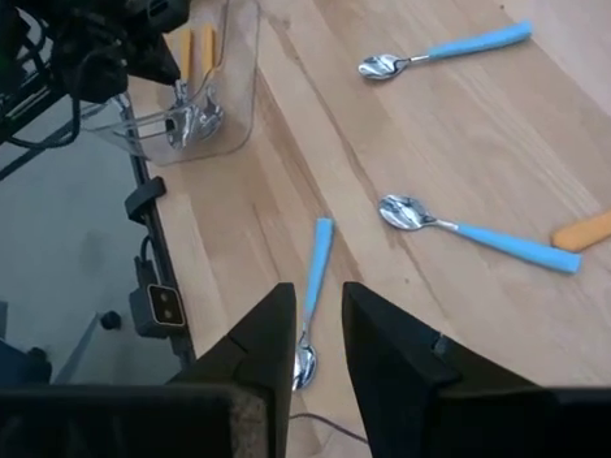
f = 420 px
Does a band rising from the image's bottom edge touch the silver-bowled spoon near 402,211 before it touches the blue-handled spoon near 382,67?
[1] no
[2] yes
2

If the wrist rolled 180 degrees so the camera is upside down, would the light-blue plastic handle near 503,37 show up to the left or right of the silver-bowled spoon near 402,211?
[1] left
[2] right
1

Suppose the light-blue plastic handle is to be moved into the silver-bowled spoon near 402,211's column of the photo. Is the needed shift toward the left?
[1] yes
[2] no
1

